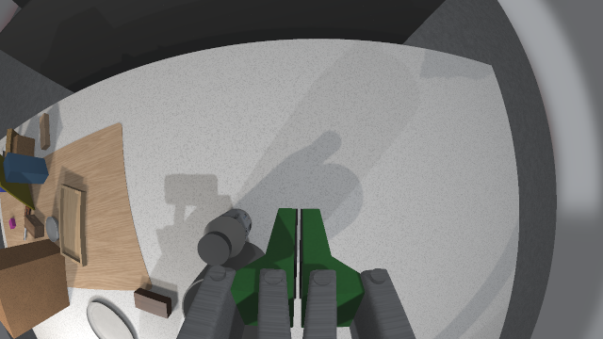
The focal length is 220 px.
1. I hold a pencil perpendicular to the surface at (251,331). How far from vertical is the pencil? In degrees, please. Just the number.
90
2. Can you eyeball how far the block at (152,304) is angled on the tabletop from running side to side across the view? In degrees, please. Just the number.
8
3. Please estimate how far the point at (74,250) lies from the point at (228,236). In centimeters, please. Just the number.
41.1
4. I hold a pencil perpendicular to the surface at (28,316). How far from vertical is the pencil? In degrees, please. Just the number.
90
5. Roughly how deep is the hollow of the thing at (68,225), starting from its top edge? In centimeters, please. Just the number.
1.0
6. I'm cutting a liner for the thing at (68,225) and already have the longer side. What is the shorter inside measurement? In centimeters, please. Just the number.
6.9
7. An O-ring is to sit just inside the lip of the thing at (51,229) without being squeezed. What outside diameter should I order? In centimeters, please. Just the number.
5.4
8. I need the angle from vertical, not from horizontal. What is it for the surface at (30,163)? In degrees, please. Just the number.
0
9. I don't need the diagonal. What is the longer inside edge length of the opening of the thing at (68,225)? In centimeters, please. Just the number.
14.0
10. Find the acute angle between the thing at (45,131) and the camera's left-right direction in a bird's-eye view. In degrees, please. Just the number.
65
